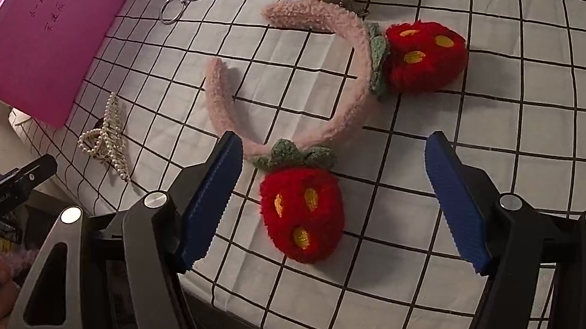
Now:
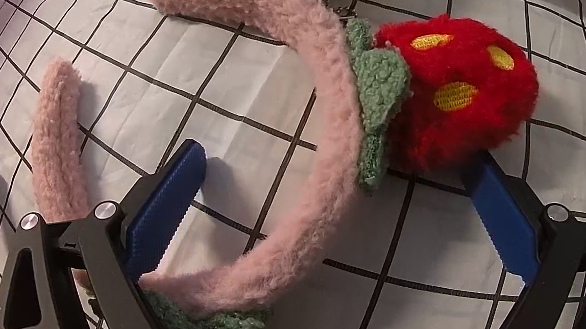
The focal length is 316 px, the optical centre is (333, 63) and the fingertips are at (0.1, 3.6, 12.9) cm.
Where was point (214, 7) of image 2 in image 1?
[304, 21]
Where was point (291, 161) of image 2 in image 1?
[344, 85]
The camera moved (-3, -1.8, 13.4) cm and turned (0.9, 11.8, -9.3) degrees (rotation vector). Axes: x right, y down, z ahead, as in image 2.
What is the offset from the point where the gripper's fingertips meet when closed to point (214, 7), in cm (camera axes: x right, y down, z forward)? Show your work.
In image 1: (304, 21)
Lens distortion: too large to triangulate
Depth ≈ 13.9 cm
Right of the camera ≈ -5.6 cm
Down from the camera ≈ -2.6 cm
Offset = (right, down, depth) - fingertips = (-5.6, -2.6, 13.9) - (0.1, 3.6, 12.9) = (-5.7, -6.2, 1.0) cm
Between the fingers? no
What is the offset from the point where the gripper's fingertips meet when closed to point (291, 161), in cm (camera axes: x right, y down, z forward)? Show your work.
In image 1: (344, 85)
Lens distortion: small
Without the rotation = (344, 85) rotated by (-0.9, -11.8, 9.3) degrees = (274, 87)
Disparity in y = 87 - 161 = -74 px
Pixels from centre = 87 - 63 = 24 px
Depth = (focal length × move down - pixels from centre × move ahead) / disparity = (316 × (-1.8) - 24 × 13.4) / (-74) = (-568.8 - 321.6) / (-74) = -890.4 / (-74) = 12.0 cm
Right of the camera ≈ -1.7 cm
Down from the camera ≈ 3.9 cm
Offset = (right, down, depth) - fingertips = (-1.7, 3.9, 12.0) - (0.1, 3.6, 12.9) = (-1.8, 0.3, -0.9) cm
Between the fingers? yes
